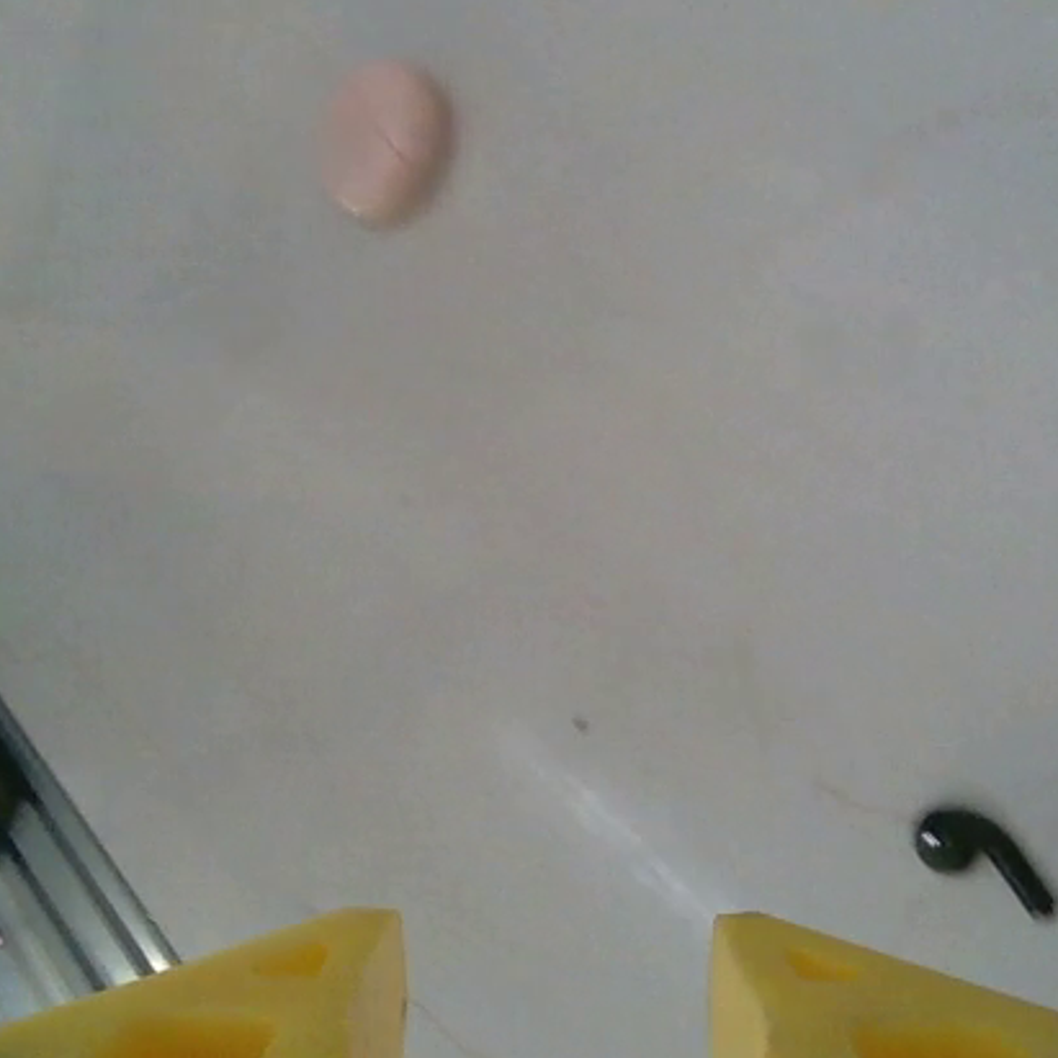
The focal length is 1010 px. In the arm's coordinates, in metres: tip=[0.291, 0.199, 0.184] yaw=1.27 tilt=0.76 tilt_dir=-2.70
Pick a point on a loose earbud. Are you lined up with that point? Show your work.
Loose earbud: pixel (953, 837)
Going straight down, the gripper lands at: (940, 784)
Offset right in the image ≈ 0.004 m
Offset up in the image ≈ -0.010 m
Image right, in the arm's axes = (cos(yaw), sin(yaw)) = (cos(1.27), sin(1.27)) = (0.296, 0.955)
Image up, in the arm's axes = (-sin(yaw), cos(yaw)) = (-0.955, 0.296)
Move = offset right * image right + offset up * image up = 0.004 * (0.296, 0.955) + (-0.010) * (-0.955, 0.296) = (0.011, 0.001) m
Goal = tip + move = (0.291, 0.199) + (0.011, 0.001) = (0.302, 0.200) m
Length of the move = sqrt(0.011^2 + 0.001^2) = 0.011 m
Lined up (within 0.02 m)? 0.011 < 0.02, so yes
